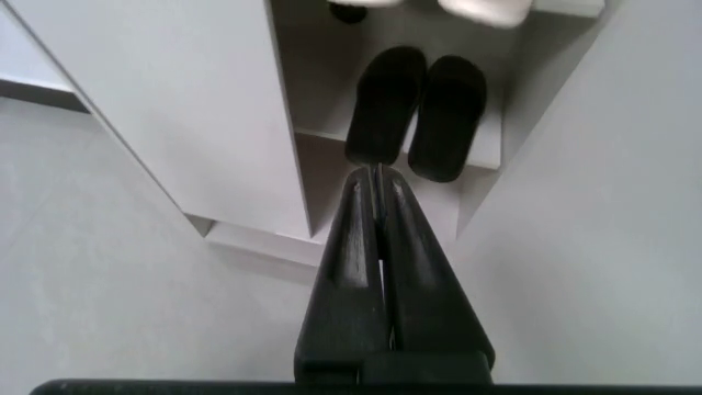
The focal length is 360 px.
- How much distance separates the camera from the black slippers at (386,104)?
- 46.4cm
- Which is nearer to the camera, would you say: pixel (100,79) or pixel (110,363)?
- Pixel (100,79)
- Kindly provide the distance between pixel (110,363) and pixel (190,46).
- 66.7cm
